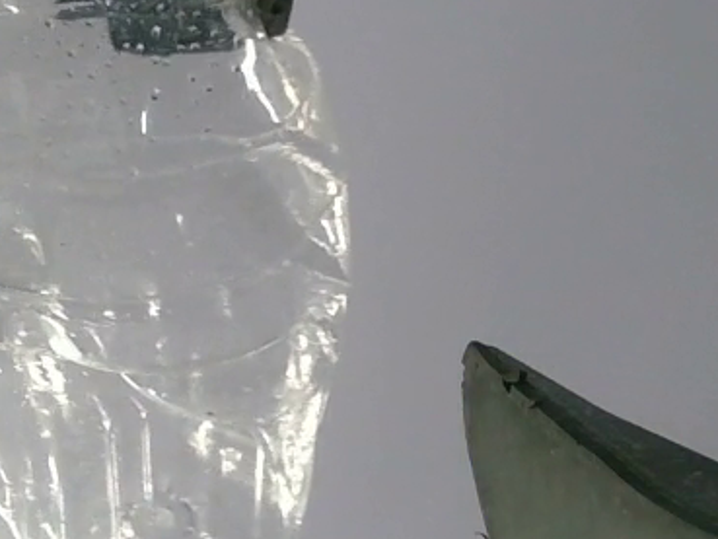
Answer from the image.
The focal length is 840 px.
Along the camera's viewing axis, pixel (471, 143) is 71.3 centimeters out.
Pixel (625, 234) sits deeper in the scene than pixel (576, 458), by 58.1 centimeters.
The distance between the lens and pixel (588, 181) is 68.9 centimeters.
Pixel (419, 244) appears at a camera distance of 72.1 centimeters.
